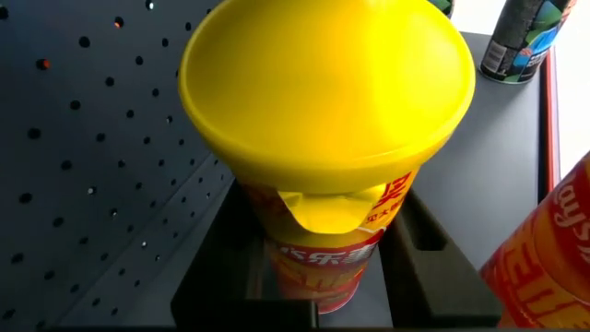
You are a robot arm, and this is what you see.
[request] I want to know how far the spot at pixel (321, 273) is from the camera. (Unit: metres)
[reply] About 0.10 m.
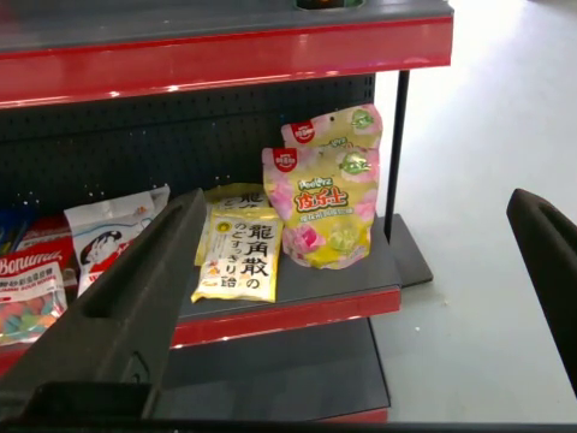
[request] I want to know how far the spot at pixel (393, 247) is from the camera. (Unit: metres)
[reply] About 1.25 m.
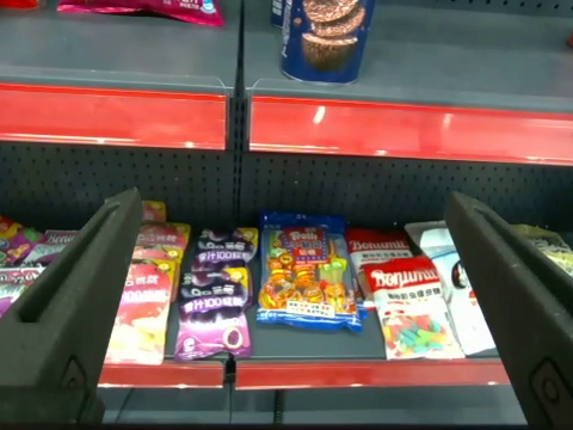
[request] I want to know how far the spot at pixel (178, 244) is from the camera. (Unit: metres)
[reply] About 0.68 m.
